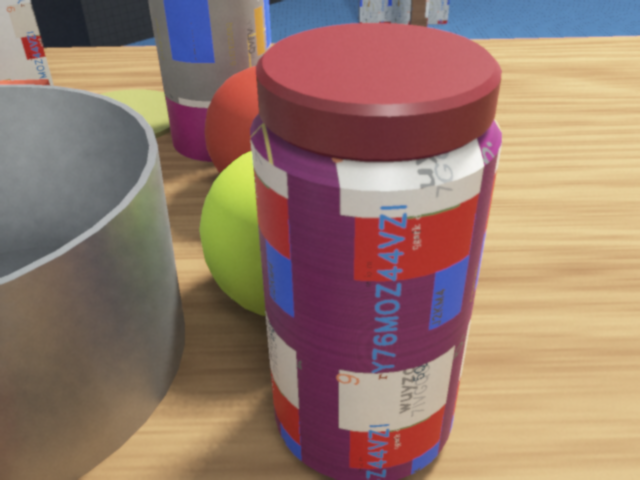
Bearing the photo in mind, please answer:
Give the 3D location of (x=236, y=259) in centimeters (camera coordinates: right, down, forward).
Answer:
(-3.5, 0.8, 25.7)

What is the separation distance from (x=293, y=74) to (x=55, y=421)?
0.467 feet

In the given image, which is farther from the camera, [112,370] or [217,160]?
[217,160]

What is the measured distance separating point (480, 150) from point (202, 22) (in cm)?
26.2

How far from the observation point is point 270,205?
6.67 inches

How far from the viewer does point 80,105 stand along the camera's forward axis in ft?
0.944

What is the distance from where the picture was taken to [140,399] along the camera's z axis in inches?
9.51

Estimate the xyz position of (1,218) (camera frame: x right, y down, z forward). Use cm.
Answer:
(-16.8, -1.1, 32.7)

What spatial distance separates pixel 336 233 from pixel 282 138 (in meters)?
0.028

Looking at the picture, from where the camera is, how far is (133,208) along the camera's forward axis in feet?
0.688

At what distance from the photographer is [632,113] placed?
480 millimetres

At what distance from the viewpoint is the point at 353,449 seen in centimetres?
20.9

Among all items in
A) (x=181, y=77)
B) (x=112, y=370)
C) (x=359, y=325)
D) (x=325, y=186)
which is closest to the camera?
(x=325, y=186)

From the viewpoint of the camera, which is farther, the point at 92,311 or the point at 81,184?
the point at 81,184

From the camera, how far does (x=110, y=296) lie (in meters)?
0.208

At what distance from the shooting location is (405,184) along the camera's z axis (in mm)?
149

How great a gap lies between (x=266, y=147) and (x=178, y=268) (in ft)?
0.598

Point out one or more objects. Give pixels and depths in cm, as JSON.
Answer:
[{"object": "jar", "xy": [372, 236], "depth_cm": 15.7}]
